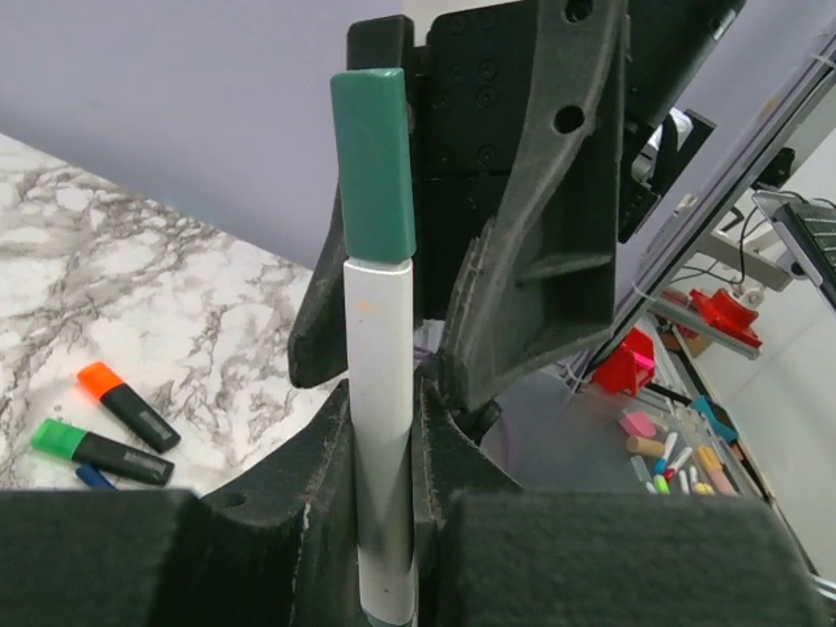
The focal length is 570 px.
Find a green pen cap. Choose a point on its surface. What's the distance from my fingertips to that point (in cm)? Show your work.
Where the fingertips would meet: at (387, 391), depth ~ 14.9 cm
Green pen cap: at (58, 438), depth ~ 43.8 cm
Forward = object depth - fingertip depth = 43.8 - 14.9 = 28.9 cm
Right of the fingertips ~ -27.2 cm
Down from the fingertips ~ 7.4 cm
Total distance = sqrt(forward**2 + right**2 + down**2) = sqrt(28.9**2 + (-27.2)**2 + 7.4**2) = 40.4 cm
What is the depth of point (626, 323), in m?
0.83
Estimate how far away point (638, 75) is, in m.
0.22
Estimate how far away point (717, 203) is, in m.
0.73
